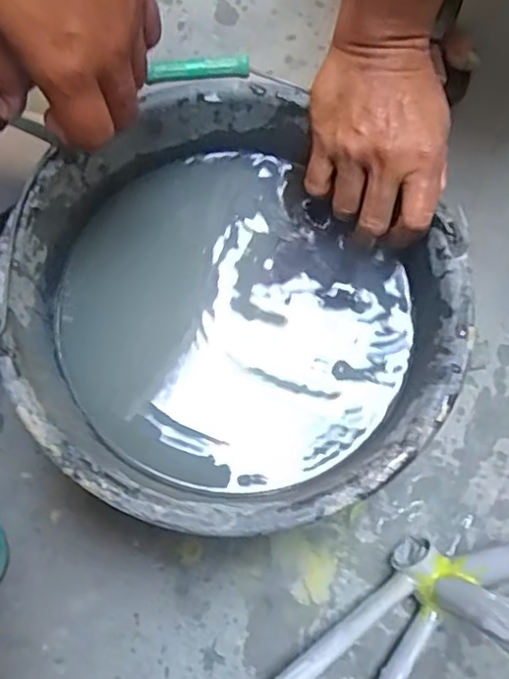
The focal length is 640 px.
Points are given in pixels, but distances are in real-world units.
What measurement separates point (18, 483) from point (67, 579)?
0.325ft

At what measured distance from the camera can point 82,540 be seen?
0.576 m

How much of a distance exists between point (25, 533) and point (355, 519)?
0.304m

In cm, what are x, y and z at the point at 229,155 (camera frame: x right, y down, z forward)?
(-2.0, -14.6, 50.7)

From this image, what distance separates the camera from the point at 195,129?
477 mm

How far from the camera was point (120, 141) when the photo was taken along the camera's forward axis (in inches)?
18.34

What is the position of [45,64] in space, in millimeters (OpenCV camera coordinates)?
(-94, -124, 286)

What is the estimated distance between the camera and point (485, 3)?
0.720 meters

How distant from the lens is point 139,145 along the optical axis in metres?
0.476

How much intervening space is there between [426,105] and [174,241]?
243 millimetres

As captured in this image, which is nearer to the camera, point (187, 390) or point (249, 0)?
point (187, 390)

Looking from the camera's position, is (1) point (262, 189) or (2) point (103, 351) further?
(2) point (103, 351)

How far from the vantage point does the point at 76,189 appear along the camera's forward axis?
1.509 feet

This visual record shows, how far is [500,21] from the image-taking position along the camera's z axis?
73.0 centimetres

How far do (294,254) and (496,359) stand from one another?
0.253m

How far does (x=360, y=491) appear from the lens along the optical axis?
0.385m

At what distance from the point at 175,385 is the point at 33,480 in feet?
0.521

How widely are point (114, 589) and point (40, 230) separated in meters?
0.324

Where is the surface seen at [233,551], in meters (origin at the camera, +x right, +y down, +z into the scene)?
(-0.019, 0.193, 0.577)

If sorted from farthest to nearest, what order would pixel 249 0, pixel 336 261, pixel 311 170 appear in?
pixel 249 0
pixel 336 261
pixel 311 170

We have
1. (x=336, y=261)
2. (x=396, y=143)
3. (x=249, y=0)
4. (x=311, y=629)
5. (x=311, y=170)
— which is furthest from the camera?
(x=249, y=0)

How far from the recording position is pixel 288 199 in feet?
1.669

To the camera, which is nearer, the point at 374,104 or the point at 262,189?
the point at 374,104
